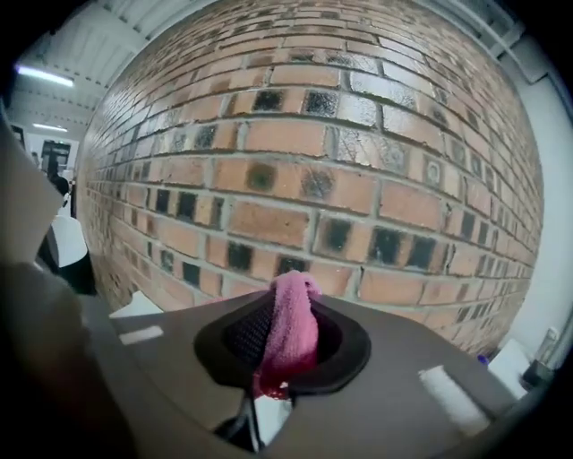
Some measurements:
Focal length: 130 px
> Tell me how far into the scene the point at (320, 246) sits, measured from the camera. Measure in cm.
16.9
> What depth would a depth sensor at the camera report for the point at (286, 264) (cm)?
17.8
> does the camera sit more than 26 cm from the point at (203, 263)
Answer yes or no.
no
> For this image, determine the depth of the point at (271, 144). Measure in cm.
16.5
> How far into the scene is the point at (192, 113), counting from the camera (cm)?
18.1
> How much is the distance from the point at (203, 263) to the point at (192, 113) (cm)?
28.1
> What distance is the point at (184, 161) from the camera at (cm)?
19.1
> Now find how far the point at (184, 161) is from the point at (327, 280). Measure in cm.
30.0
